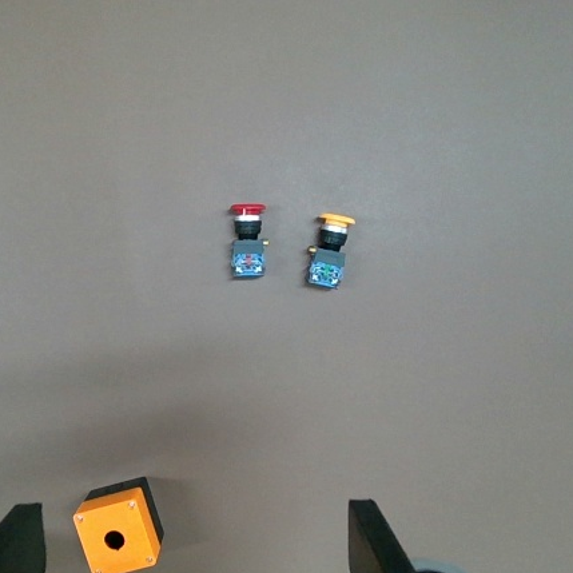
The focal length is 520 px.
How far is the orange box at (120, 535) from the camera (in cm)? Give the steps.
Real size ~ 9.7 cm
Endpoints: (106, 486), (131, 570)
Apparent size = sqrt((131 - 106)**2 + (570 - 486)**2) = 88 px
Distance from the camera = focal length * real size / apparent size = 520 * 9.7 / 88 = 57.3 cm
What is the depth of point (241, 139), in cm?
56.3
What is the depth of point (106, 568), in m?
0.554
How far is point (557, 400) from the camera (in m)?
0.582
